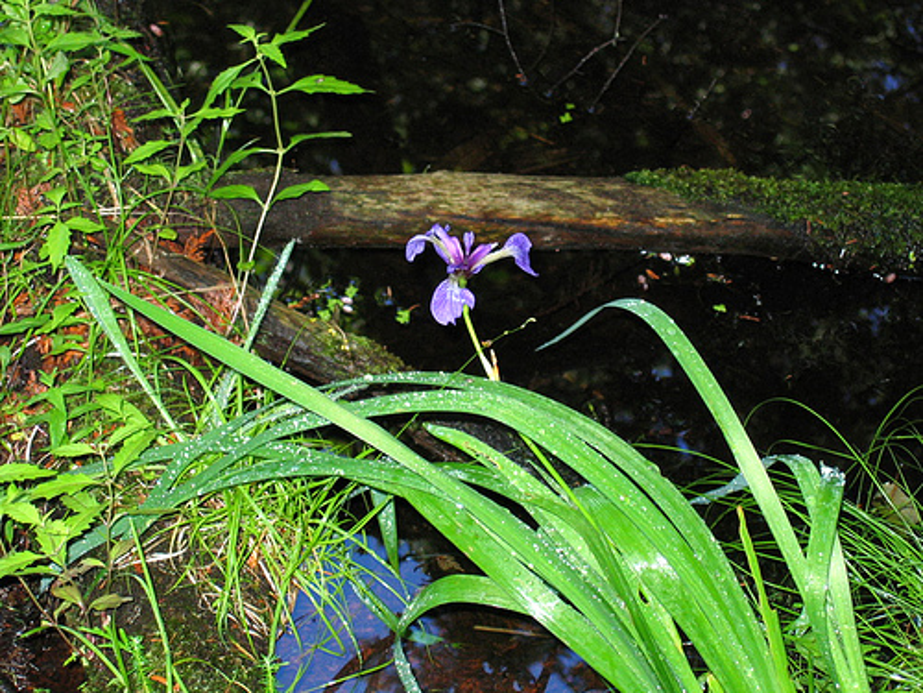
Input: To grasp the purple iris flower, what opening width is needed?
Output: 0.079m
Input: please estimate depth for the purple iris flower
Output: 0.722m
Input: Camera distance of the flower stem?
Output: 0.683m
